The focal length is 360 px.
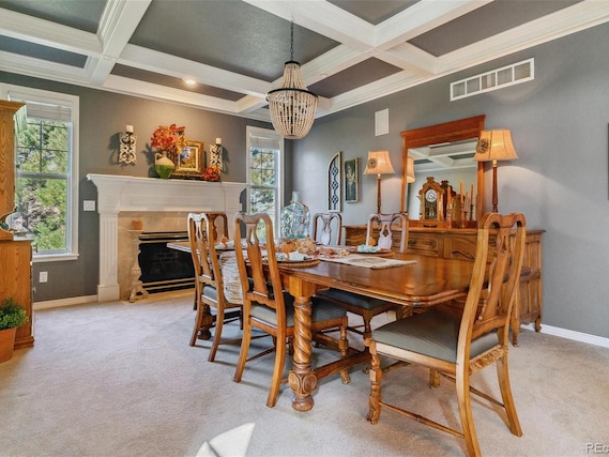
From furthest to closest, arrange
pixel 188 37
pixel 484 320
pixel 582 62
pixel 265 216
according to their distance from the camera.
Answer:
pixel 188 37
pixel 582 62
pixel 265 216
pixel 484 320

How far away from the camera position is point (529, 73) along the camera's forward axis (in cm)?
321

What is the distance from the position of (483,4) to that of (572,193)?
1704 mm

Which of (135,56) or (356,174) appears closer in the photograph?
(135,56)

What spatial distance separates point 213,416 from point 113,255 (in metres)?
3.31

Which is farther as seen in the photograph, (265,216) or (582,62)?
(582,62)

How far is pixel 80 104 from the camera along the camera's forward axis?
433 centimetres

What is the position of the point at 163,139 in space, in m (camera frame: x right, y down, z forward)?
(-1.87, -1.18, 4.76)

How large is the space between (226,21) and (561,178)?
3253mm

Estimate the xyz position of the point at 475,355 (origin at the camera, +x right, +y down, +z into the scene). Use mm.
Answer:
(742, 552, 1523)

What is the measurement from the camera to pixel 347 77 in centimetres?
440

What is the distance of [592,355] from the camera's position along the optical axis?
2600 millimetres

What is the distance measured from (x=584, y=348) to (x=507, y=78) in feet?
8.10

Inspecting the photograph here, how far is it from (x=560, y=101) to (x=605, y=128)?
433 millimetres

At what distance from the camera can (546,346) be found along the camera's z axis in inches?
110

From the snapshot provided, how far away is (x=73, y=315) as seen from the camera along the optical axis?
12.5 ft

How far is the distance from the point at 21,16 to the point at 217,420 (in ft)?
12.1

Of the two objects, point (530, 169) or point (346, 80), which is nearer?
point (530, 169)

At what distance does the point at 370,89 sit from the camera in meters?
4.63

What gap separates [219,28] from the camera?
10.8 feet

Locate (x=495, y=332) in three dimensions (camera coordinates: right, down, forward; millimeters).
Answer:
(919, 500, 1692)

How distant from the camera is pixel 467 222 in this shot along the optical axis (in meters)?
3.57

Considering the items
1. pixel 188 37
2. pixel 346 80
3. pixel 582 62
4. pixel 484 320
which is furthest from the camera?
pixel 346 80
